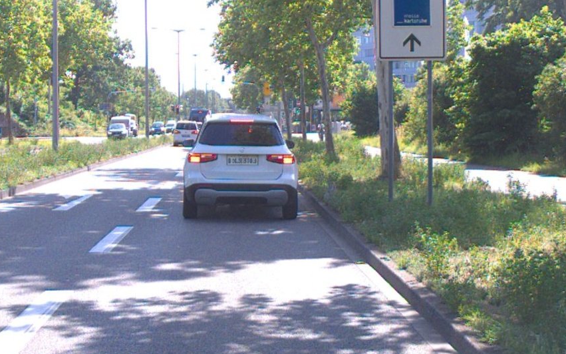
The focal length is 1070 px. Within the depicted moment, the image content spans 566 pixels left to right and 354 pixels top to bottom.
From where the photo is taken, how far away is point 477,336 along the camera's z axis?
23.5 ft

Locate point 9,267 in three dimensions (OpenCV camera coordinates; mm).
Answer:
(-2877, 900, 11271)

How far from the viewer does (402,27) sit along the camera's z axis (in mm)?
17183

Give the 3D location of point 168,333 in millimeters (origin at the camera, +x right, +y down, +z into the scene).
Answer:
(-824, 1067, 7775)

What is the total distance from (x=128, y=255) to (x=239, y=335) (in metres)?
4.71

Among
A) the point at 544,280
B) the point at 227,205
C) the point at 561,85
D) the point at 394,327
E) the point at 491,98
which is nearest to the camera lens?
the point at 544,280

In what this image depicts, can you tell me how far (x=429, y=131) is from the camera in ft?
171

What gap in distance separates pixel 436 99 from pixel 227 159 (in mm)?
36274

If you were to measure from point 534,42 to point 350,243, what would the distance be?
2783cm

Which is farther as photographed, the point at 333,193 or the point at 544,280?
the point at 333,193

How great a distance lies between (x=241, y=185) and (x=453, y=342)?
880cm

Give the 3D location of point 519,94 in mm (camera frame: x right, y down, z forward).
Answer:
(9081, -3025, 41489)

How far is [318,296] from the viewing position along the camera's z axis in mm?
9303

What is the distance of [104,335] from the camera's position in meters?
7.75

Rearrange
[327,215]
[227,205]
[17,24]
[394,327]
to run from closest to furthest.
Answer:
[394,327] → [227,205] → [327,215] → [17,24]

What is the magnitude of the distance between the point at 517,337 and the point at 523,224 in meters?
6.45

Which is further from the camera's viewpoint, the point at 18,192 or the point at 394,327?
the point at 18,192

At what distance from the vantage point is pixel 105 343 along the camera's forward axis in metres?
7.44

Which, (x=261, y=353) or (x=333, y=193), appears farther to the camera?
(x=333, y=193)

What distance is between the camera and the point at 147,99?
67395mm

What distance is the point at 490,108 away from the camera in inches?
1652

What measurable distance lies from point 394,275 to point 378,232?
248cm

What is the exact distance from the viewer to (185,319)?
826cm
